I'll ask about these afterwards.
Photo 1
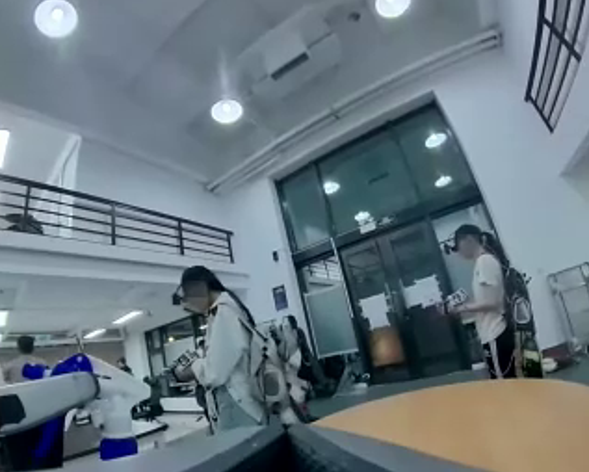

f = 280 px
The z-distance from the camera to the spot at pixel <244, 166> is 458 cm.
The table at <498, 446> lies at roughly 38 cm from the camera.
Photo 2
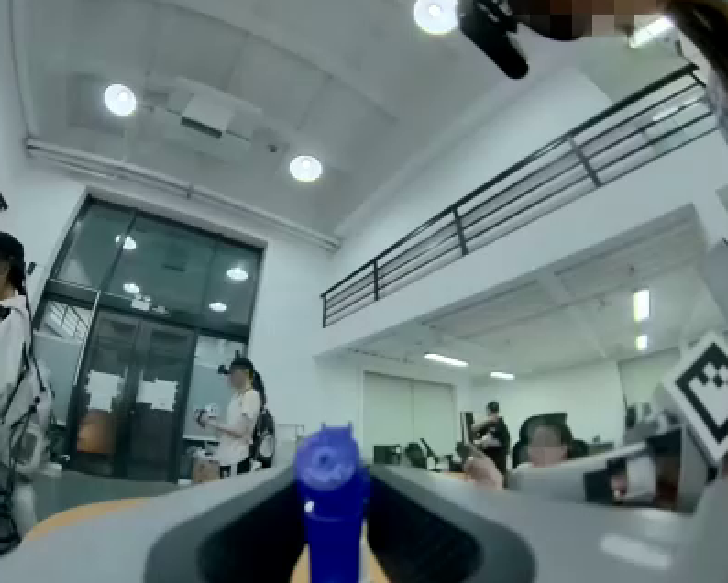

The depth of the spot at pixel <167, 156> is 317 cm.
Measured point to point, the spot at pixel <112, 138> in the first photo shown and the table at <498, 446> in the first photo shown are 484 cm apart.
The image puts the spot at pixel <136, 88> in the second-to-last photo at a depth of 330 cm.
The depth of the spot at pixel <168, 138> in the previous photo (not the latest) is 418 cm.
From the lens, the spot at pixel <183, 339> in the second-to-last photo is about 461 cm away.
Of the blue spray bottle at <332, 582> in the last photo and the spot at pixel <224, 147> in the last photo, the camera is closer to the blue spray bottle at <332, 582> in the last photo.
